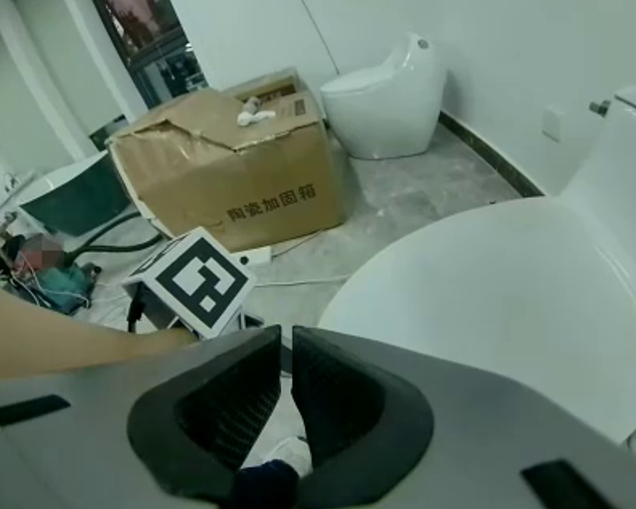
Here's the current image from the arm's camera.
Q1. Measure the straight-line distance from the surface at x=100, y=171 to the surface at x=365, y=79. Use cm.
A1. ~215.0 cm

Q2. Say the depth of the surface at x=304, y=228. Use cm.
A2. ~100.5 cm

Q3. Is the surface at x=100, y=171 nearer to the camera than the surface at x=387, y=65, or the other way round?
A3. The surface at x=387, y=65

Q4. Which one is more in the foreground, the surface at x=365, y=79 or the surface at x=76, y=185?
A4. The surface at x=365, y=79

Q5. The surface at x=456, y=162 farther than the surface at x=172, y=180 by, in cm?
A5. ~35.6 cm

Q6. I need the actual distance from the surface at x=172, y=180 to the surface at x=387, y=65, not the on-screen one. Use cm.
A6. ~122.8 cm

